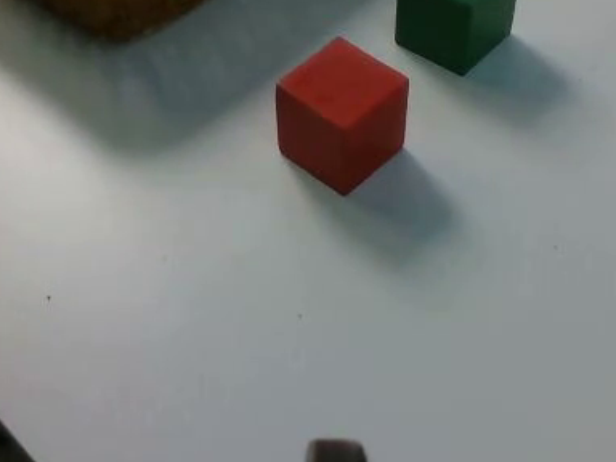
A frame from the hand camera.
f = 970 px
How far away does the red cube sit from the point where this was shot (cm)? 48.3
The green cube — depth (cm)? 53.6
